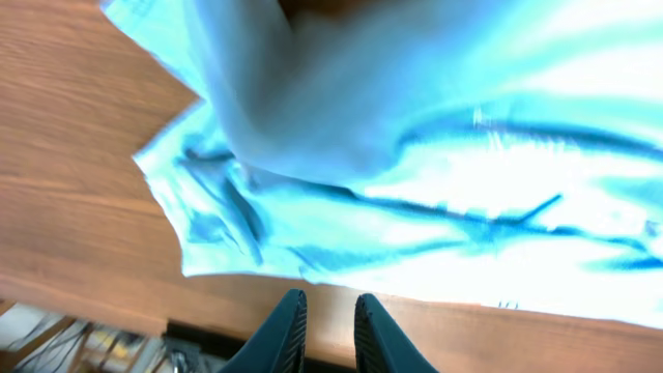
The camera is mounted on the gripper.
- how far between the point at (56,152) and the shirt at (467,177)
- about 299 mm
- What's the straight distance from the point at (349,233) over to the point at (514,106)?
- about 133 mm
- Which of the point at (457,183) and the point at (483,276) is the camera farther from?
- the point at (483,276)
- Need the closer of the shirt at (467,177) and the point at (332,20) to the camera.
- the point at (332,20)
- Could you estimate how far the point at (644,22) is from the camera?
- about 140 mm
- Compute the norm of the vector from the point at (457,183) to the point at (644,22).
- about 105 mm
